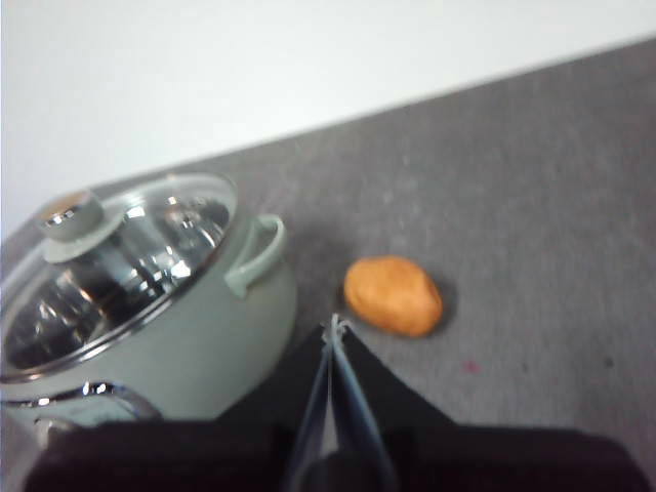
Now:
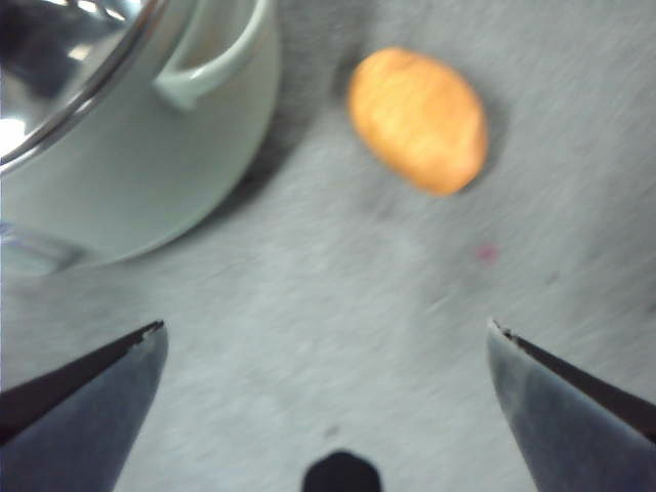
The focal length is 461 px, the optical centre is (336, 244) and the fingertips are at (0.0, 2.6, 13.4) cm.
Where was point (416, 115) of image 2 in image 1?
[385, 281]
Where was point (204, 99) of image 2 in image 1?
[252, 290]
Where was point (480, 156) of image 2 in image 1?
[437, 301]
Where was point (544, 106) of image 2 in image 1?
[475, 275]
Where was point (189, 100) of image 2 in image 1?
[242, 288]
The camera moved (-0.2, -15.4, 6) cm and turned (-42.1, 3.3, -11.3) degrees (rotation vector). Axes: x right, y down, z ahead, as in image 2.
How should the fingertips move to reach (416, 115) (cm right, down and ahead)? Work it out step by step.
Match in image 1: (385, 281)
Lens distortion: small
Without the rotation = (385, 281) rotated by (42.1, -3.3, 11.3) degrees = (396, -96)
Parallax in y = -96 - 115 = -211 px
Pixels from centre = -96 - 244 = -340 px
Depth = (focal length * move down - pixels from centre * move ahead) / parallax = (461 * (-15.4) - (-340) * 6) / (-211) = (-7099.4 - (-2040)) / (-211) = -5059.4 / (-211) = 24.0 cm
Right of the camera = (x - centre x) * depth / focal length = (416 - 336) * 24.0 / 461 = 4.2 cm
Down from the camera = (y - centre y) * depth / focal length = (115 - 244) * 24.0 / 461 = -6.7 cm
From the fingertips = (right, down, depth) - fingertips = (4.2, -6.7, 24.0) - (0.0, 2.6, 13.4) = (4.2, -9.3, 10.6) cm
Between the fingers? no
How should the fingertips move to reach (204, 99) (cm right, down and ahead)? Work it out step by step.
Match in image 1: (252, 290)
Lens distortion: small
Without the rotation = (252, 290) rotated by (42.1, -3.3, 11.3) degrees = (229, -124)
Parallax in y = -124 - 99 = -223 px
Pixels from centre = -124 - 244 = -368 px
Depth = (focal length * move down - pixels from centre * move ahead) / parallax = (461 * (-15.4) - (-368) * 6) / (-223) = (-7099.4 - (-2208)) / (-223) = -4891.4 / (-223) = 21.9 cm
Right of the camera = (x - centre x) * depth / focal length = (204 - 336) * 21.9 / 461 = -6.3 cm
Down from the camera = (y - centre y) * depth / focal length = (99 - 244) * 21.9 / 461 = -6.9 cm
From the fingertips = (right, down, depth) - fingertips = (-6.3, -6.9, 21.9) - (0.0, 2.6, 13.4) = (-6.3, -9.5, 8.5) cm
Between the fingers? no
